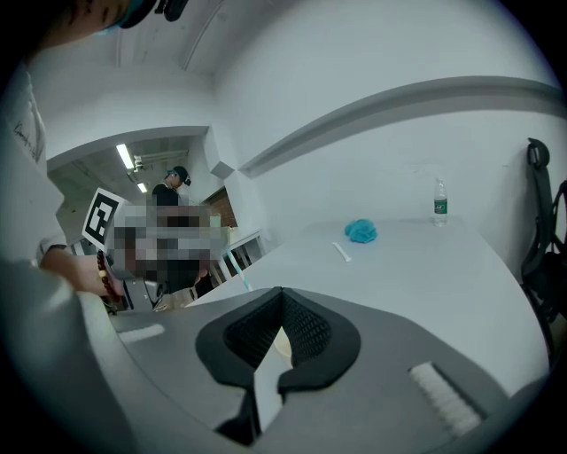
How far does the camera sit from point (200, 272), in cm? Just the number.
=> 16.4
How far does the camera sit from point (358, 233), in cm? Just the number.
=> 56.6
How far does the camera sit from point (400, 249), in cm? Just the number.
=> 40.8
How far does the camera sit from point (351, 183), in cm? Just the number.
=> 86.6
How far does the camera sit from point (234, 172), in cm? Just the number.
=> 147.4
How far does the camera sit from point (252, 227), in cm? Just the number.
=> 159.6
